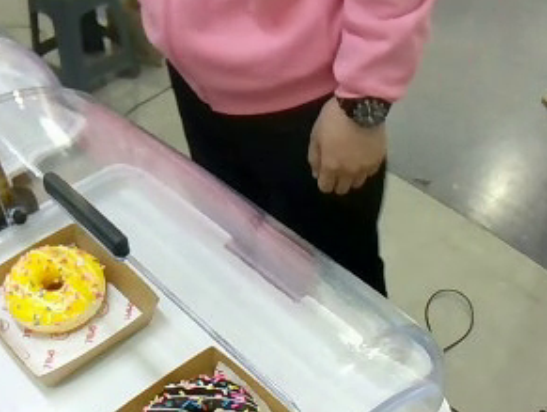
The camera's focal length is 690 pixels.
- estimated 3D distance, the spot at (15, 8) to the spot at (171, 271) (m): 2.4
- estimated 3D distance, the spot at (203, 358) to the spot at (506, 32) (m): 2.5
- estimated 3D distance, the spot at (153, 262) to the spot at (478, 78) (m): 2.1
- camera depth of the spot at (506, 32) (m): 2.6
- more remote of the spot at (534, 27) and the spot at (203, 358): spot at (534, 27)
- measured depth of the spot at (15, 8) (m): 2.6
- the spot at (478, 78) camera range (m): 2.4
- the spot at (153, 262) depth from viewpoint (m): 0.6
